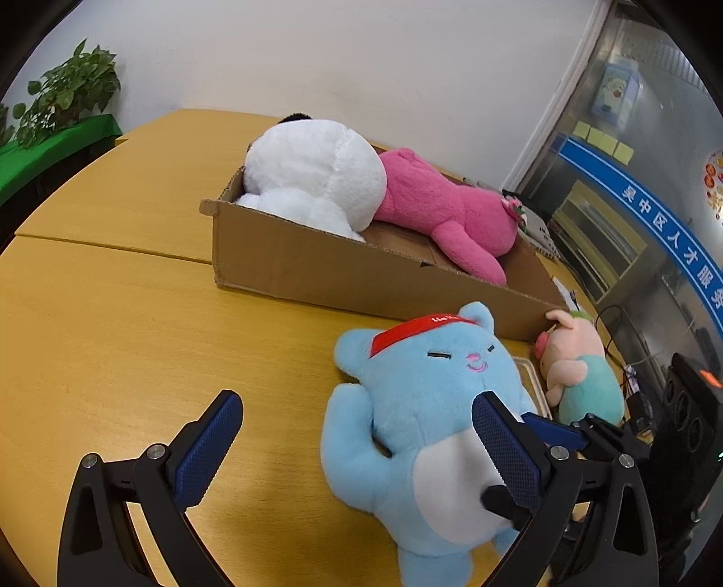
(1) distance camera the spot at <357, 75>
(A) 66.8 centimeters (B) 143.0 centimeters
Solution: (A) 66.8 centimeters
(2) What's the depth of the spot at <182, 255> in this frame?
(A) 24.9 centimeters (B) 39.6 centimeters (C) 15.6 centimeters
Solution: (A) 24.9 centimeters
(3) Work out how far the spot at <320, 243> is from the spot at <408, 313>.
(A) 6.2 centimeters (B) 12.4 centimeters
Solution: (B) 12.4 centimeters
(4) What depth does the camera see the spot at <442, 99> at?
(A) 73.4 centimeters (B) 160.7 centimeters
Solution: (A) 73.4 centimeters
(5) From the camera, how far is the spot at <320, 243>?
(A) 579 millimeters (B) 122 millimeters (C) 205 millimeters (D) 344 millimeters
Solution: (C) 205 millimeters
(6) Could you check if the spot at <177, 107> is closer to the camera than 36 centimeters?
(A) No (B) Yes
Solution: (A) No
